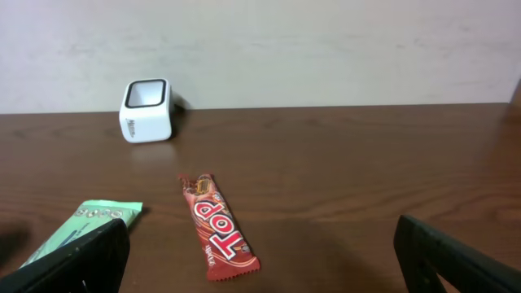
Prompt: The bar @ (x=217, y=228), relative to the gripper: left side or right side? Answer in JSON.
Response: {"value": "left"}

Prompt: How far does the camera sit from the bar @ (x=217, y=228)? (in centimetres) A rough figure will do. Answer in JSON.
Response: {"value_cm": 29}

